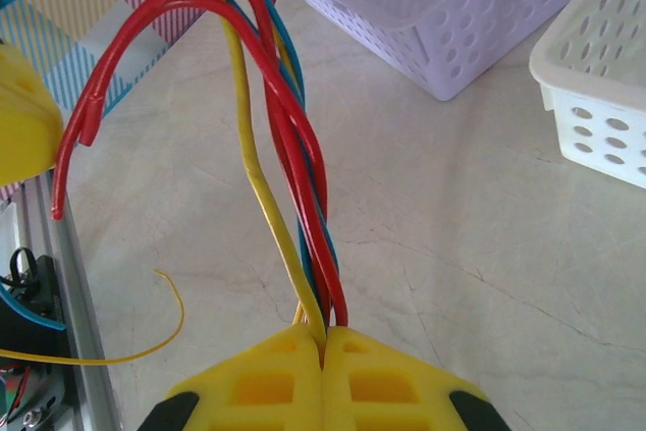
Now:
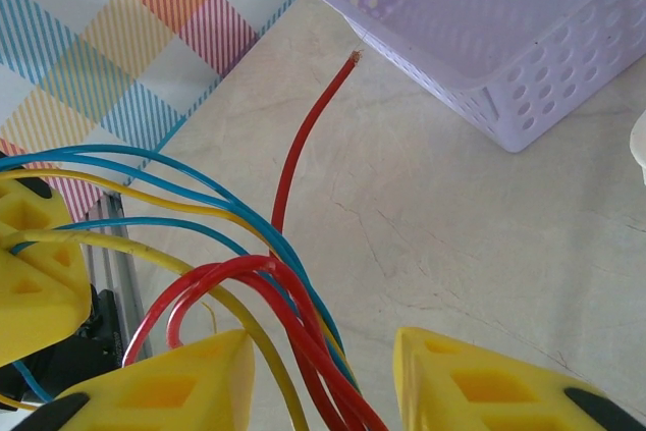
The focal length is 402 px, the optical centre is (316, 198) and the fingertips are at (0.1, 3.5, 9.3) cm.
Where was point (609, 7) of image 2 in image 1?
out of view
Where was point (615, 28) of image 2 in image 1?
out of view
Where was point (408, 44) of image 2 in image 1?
out of view
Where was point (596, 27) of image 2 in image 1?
out of view
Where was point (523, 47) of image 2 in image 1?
out of view
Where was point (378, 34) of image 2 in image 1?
out of view
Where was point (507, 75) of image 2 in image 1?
[435, 19]
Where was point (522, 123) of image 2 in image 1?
[450, 71]
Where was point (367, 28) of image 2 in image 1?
out of view
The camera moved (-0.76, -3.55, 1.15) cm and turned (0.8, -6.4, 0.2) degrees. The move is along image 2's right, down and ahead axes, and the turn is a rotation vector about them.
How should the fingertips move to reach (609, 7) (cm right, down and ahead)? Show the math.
Match in image 1: out of view, so can't triangulate
Depth by eye ≈ 20.1 cm
Right of the camera ≈ 14.9 cm
Down from the camera ≈ -9.6 cm
From the fingertips = (right, down, depth) - fingertips = (14.9, -9.6, 20.1) - (0.1, 3.5, 9.3) = (14.8, -13.1, 10.8) cm
Between the fingers? no
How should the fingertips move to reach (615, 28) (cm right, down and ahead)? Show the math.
Match in image 1: out of view, so can't triangulate
Depth by eye ≈ 21.4 cm
Right of the camera ≈ 16.2 cm
Down from the camera ≈ -9.2 cm
From the fingertips = (right, down, depth) - fingertips = (16.2, -9.2, 21.4) - (0.1, 3.5, 9.3) = (16.1, -12.7, 12.1) cm
Between the fingers? no
